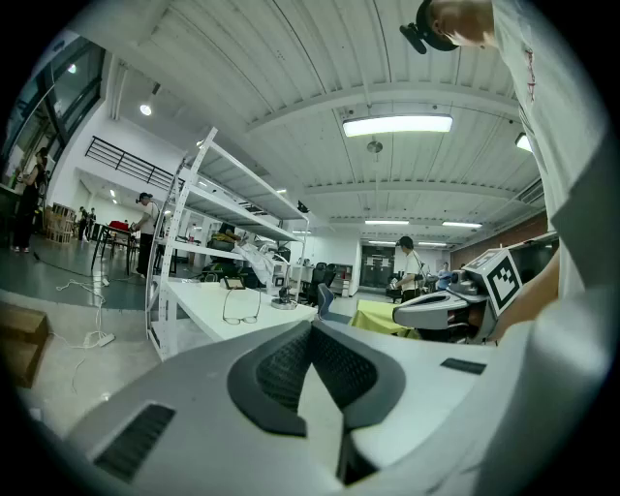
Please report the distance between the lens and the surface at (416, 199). Around 2.997 m.
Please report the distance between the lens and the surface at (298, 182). Around 3.122 m.
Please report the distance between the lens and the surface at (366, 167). Around 2.377 m.
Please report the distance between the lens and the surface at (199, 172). Around 1.299 m.
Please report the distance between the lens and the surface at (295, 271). Around 4.788 m.
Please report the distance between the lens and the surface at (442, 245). Around 4.384 m.
